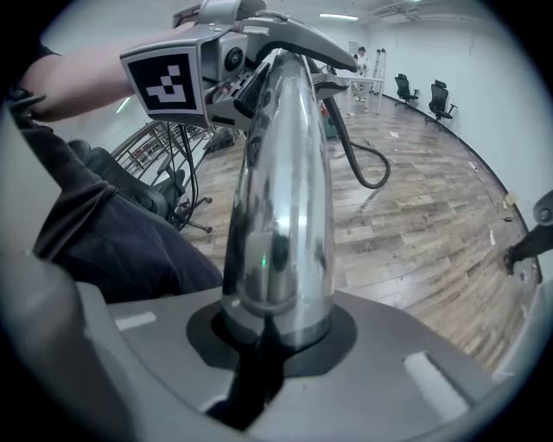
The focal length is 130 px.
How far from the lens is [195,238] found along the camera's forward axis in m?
1.120

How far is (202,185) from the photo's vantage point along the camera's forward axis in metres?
1.591

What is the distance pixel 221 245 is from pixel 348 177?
1.299 metres

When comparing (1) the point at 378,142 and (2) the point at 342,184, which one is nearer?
(2) the point at 342,184

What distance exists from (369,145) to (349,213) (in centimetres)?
118.2

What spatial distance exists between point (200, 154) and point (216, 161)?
16.83 inches

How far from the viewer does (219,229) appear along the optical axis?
1120mm

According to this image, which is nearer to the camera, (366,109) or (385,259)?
(385,259)

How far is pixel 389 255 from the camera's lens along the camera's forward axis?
2.293ft

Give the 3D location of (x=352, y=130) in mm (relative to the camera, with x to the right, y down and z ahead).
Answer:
(1168, -1324, 1653)

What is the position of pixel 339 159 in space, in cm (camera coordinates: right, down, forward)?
(69.3, -63.2, 130.7)

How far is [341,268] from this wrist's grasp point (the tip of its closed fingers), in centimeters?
80.5

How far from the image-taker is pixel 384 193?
3.126ft

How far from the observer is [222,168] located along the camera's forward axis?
66.71 inches

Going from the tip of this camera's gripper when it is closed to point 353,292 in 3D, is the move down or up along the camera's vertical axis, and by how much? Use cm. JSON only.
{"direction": "down", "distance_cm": 39.5}

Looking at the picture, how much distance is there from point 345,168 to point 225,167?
1488 millimetres

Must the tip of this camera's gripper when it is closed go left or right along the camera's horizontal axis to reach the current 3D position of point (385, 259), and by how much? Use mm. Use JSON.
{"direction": "right", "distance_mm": 722}

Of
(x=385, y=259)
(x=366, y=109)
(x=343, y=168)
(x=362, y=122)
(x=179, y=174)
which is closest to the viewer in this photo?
(x=385, y=259)

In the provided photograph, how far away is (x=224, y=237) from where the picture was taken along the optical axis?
1.057 m

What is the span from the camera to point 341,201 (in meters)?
1.009

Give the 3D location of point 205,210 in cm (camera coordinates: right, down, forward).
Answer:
(-76.1, -6.6, 130.4)

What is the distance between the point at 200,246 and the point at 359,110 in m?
3.824

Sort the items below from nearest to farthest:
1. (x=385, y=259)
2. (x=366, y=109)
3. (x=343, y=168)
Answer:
(x=385, y=259)
(x=343, y=168)
(x=366, y=109)

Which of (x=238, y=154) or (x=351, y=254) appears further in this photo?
(x=238, y=154)

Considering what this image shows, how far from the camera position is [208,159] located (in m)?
2.003

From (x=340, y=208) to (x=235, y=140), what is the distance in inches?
86.48

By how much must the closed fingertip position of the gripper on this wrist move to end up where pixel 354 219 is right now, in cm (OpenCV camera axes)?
(59.2, -2.8, 79.2)
